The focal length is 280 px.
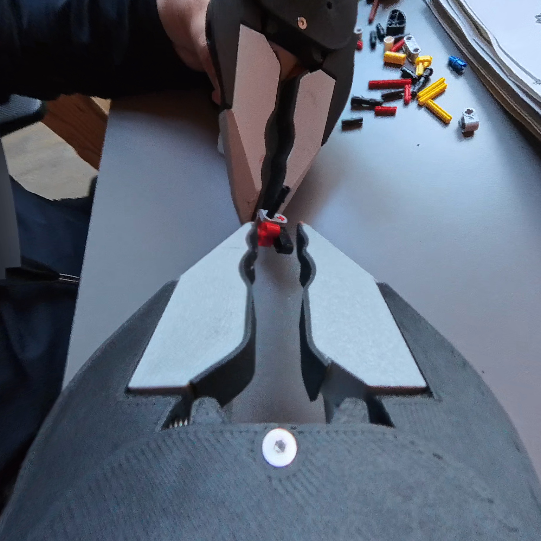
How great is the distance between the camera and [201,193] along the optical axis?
22.3cm

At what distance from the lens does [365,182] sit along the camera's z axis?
0.19m

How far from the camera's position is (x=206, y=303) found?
87 millimetres

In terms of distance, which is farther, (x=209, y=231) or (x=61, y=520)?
(x=209, y=231)

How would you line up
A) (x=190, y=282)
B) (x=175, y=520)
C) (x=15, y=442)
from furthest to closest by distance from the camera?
(x=15, y=442) > (x=190, y=282) > (x=175, y=520)

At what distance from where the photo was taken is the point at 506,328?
0.14 metres

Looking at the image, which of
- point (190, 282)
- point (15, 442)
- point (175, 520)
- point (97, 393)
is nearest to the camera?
point (175, 520)

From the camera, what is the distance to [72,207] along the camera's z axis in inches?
15.50

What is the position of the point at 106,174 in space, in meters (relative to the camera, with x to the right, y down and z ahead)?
(-0.151, -0.090, 0.261)

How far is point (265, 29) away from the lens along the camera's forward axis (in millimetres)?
139

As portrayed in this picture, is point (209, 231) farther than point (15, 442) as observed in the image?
No

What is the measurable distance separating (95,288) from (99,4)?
22.8cm

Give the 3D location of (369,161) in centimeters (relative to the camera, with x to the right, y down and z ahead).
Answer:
(7.0, -7.8, 19.3)

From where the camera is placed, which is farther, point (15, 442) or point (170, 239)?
point (15, 442)

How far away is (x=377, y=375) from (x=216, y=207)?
17.8cm

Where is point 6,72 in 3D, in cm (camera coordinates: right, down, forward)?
(-26.6, -20.1, 28.1)

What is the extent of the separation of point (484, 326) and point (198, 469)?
15.3 cm

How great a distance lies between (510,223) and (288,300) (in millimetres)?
135

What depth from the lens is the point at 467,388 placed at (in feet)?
0.21

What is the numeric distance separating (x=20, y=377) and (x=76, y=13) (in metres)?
0.31

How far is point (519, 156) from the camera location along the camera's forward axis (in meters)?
0.17

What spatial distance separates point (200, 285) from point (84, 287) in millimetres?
173

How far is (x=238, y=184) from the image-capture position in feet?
0.51
